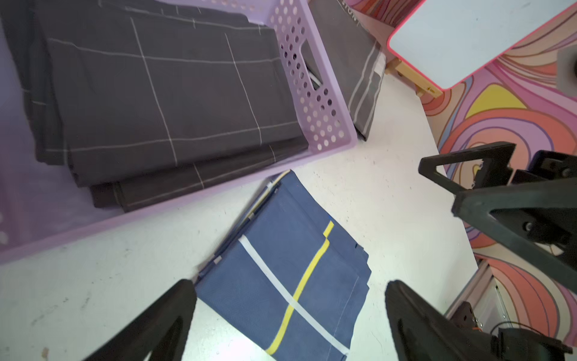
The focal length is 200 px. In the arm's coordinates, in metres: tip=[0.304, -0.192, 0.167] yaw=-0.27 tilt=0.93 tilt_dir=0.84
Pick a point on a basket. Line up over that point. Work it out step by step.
Basket: at (55, 202)
Spot straight below the gripper: (218, 269)
Error right in the image: about -0.136 m
Error up in the image: about 0.053 m
Image right, in the arm's axes = (cos(yaw), sin(yaw)) = (cos(-0.27), sin(-0.27)) = (0.964, -0.267)
Image up, in the arm's axes = (-sin(yaw), cos(yaw)) = (0.267, 0.964)
Move = error right * image right + error up * image up = -0.136 * (0.964, -0.267) + 0.053 * (0.267, 0.964) = (-0.117, 0.087) m
Target = tip + move = (0.304, -0.192) + (-0.117, 0.087) = (0.187, -0.105) m
Length of the move = sqrt((-0.117)^2 + 0.087^2) = 0.146 m
Lined up to begin with (within 0.02 m)? 0.146 >= 0.02, so no
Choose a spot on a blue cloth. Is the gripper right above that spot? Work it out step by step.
Blue cloth: at (283, 231)
Spot straight below the gripper: (218, 269)
Error right in the image: about 0.078 m
Error up in the image: about 0.040 m
Image right, in the arm's axes = (cos(yaw), sin(yaw)) = (cos(-0.27), sin(-0.27)) = (0.964, -0.267)
Image up, in the arm's axes = (-sin(yaw), cos(yaw)) = (0.267, 0.964)
Move = error right * image right + error up * image up = 0.078 * (0.964, -0.267) + 0.040 * (0.267, 0.964) = (0.086, 0.018) m
Target = tip + move = (0.304, -0.192) + (0.086, 0.018) = (0.390, -0.174) m
Length of the move = sqrt(0.086^2 + 0.018^2) = 0.088 m
Lined up (within 0.02 m)? 0.088 >= 0.02, so no
